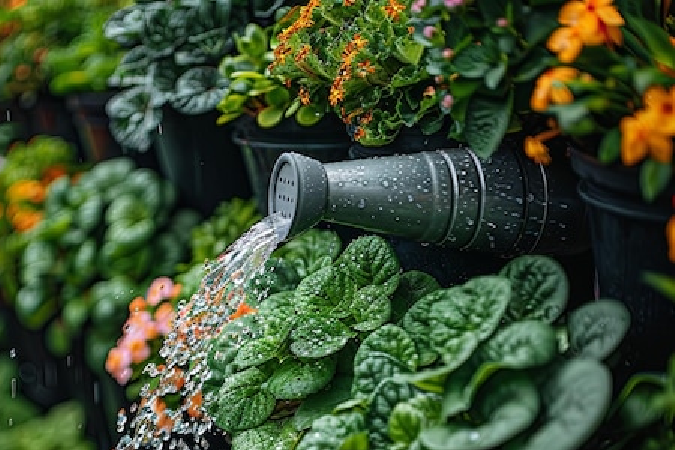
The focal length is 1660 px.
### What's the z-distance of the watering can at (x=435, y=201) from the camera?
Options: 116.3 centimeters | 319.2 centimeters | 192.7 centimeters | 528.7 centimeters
116.3 centimeters

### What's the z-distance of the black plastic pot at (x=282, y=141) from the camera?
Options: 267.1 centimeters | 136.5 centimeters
136.5 centimeters

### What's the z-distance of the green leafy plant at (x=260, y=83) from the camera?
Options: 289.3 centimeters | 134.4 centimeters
134.4 centimeters

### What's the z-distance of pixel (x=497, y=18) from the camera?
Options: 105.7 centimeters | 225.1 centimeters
105.7 centimeters

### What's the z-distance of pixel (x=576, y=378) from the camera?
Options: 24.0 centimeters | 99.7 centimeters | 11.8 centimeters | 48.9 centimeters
99.7 centimeters

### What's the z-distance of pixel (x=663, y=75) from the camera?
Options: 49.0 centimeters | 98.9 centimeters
98.9 centimeters

